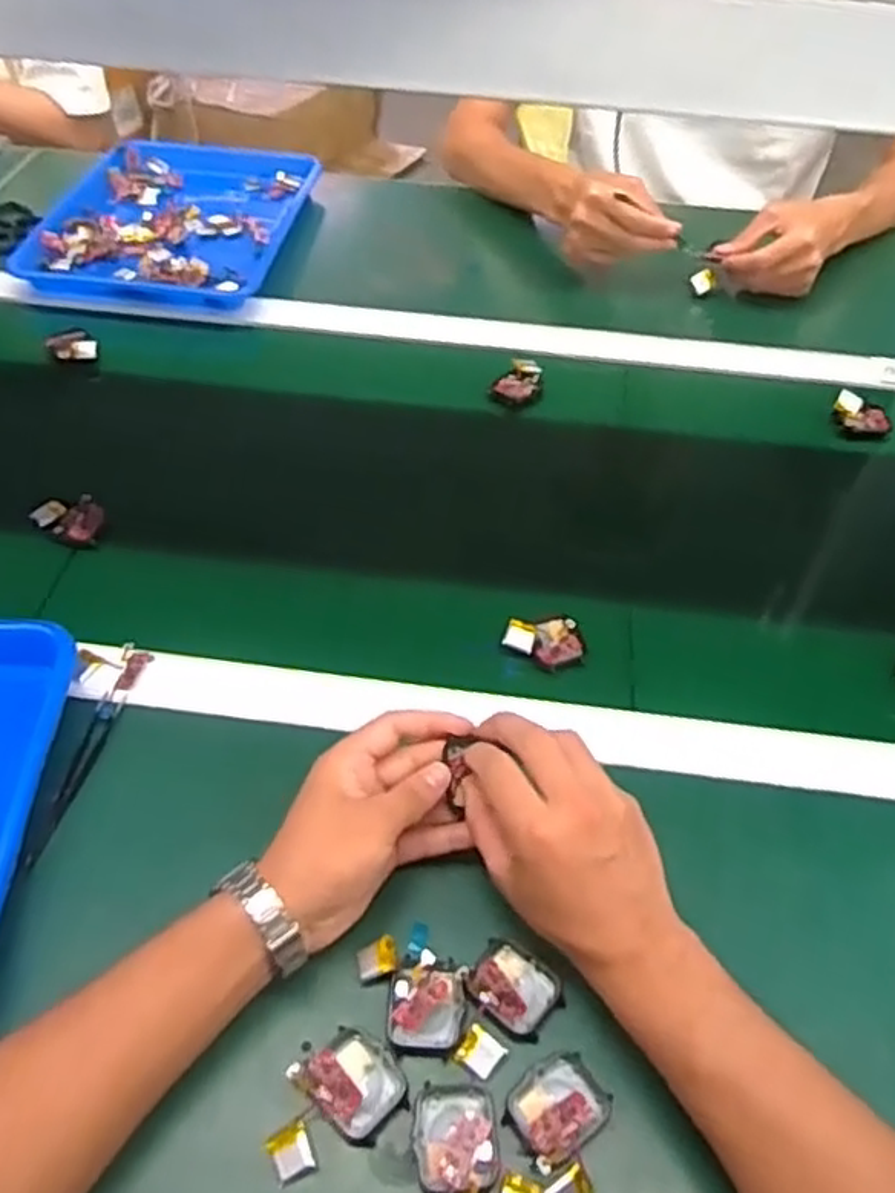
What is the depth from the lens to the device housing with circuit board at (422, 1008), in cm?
46.6
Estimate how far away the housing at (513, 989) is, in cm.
46.8
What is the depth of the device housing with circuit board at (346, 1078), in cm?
44.1
